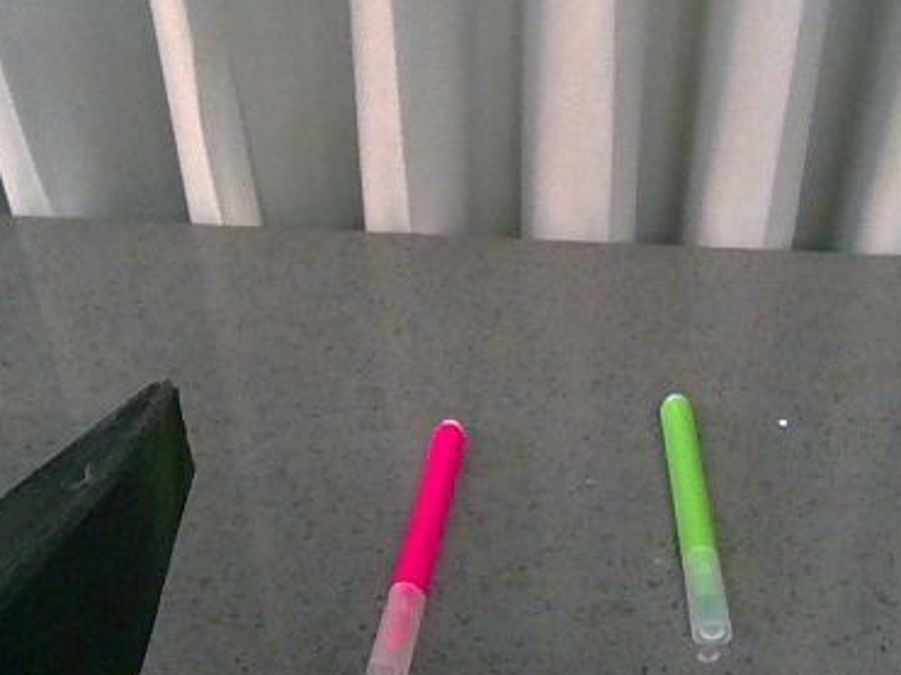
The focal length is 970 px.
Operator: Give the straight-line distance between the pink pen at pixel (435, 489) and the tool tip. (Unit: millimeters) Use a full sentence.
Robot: The separation between the fingertips and the pink pen at pixel (435, 489) measures 354 mm.
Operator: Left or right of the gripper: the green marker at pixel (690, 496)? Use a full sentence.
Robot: The green marker at pixel (690, 496) lies to the gripper's right.
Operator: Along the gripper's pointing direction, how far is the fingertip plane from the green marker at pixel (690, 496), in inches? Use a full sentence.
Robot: The green marker at pixel (690, 496) lies ahead of the gripper tips, along the gripper axis, by 9.1 in.
